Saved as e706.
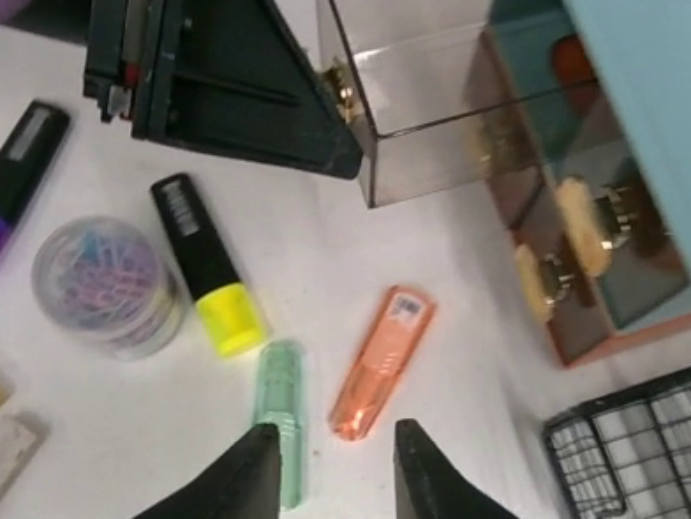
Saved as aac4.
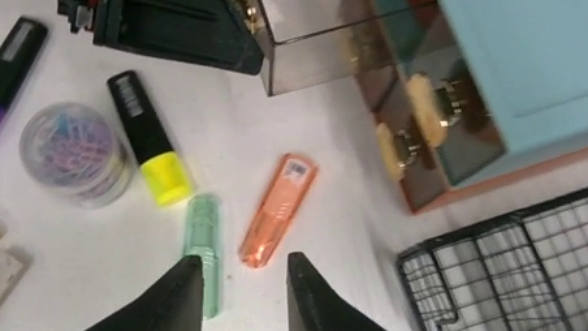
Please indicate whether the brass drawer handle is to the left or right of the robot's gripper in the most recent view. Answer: right
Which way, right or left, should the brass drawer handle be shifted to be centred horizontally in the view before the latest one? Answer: left
